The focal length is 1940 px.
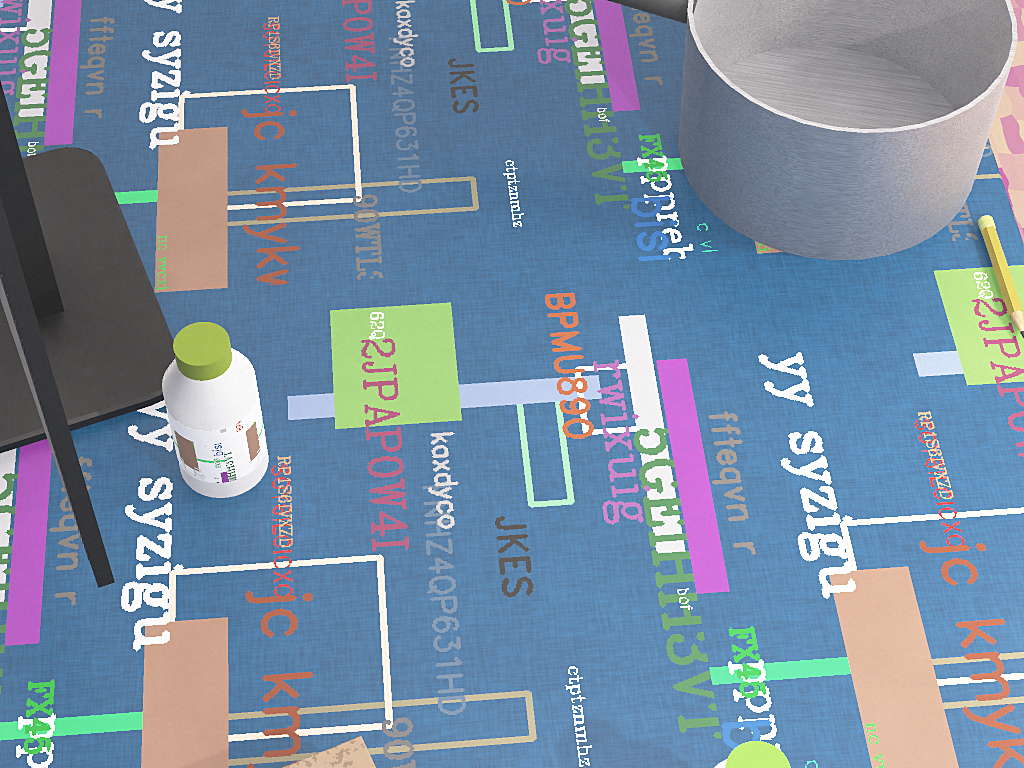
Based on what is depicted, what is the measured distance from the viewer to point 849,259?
1211mm

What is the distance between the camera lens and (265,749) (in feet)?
3.29

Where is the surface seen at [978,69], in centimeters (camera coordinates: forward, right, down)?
(124.2, 29.9, -20.2)

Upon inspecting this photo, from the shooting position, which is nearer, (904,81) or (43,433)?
(43,433)

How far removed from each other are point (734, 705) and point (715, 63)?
0.47m

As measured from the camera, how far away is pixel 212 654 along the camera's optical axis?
1.04 meters

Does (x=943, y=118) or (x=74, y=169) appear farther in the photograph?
(x=74, y=169)

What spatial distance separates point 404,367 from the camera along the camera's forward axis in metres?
1.16

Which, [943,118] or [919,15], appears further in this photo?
[919,15]

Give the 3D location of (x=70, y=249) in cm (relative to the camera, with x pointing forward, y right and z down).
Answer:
(119.9, -27.4, -8.3)

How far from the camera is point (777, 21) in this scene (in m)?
1.30

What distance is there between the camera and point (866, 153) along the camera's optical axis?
113.2cm

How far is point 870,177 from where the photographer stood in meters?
1.15

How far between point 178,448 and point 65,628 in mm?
116

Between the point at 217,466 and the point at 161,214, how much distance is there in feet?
0.75

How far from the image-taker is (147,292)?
3.867 feet

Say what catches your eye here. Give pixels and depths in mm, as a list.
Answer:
- bottle (214, 413): 1039 mm
- pot (838, 84): 1301 mm

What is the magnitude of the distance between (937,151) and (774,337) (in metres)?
0.15
